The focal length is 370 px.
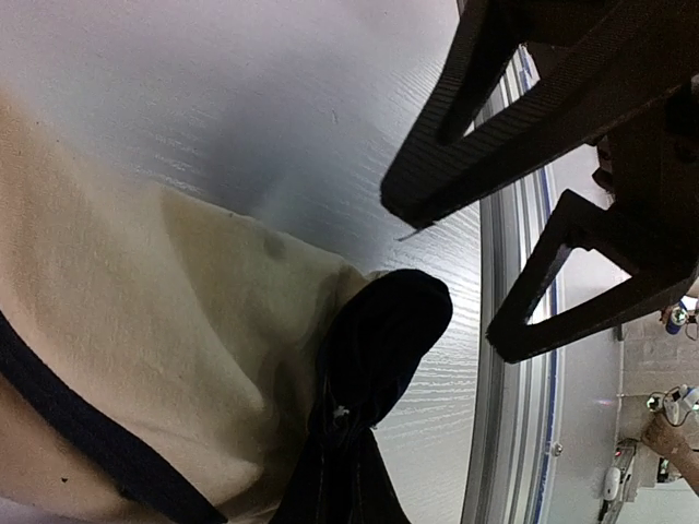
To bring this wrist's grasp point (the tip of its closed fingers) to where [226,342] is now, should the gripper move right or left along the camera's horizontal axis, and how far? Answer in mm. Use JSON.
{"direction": "left", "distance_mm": 29}

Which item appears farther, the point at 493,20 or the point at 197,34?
the point at 197,34

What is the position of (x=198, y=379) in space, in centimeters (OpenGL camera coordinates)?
(-3.4, -3.0, -8.3)

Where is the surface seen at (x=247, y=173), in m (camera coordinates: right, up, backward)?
(-0.027, 0.025, -0.107)

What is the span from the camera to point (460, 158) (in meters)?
0.064

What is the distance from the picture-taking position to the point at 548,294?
23.5cm

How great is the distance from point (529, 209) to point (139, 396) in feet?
0.805

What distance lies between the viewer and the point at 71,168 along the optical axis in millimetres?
71

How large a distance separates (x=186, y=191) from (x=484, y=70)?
83 millimetres

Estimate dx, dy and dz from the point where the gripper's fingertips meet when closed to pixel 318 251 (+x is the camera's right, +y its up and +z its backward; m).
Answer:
(-0.006, 0.054, -0.022)

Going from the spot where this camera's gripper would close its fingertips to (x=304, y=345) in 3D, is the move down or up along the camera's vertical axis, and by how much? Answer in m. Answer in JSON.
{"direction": "up", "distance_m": 0.027}

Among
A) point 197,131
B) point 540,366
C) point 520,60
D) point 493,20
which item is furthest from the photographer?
point 520,60

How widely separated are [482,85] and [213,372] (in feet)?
0.316

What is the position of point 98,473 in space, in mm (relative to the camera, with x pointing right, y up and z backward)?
(-54, -49, -61)

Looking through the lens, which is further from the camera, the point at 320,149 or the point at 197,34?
the point at 320,149

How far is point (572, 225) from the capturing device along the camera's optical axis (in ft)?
0.423

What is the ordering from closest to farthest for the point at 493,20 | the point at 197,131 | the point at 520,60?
1. the point at 493,20
2. the point at 197,131
3. the point at 520,60

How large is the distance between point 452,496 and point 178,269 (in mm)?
166

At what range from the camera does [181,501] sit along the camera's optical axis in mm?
70

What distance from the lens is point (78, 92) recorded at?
2.94 inches

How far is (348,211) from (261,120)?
0.146ft

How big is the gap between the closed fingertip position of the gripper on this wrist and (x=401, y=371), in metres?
0.028

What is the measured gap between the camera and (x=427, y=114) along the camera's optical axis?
0.077 meters

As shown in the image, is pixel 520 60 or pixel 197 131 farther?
pixel 520 60

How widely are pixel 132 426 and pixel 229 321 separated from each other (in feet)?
0.121

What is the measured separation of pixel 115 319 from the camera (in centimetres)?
7.2

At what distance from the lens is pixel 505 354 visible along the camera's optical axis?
0.391ft
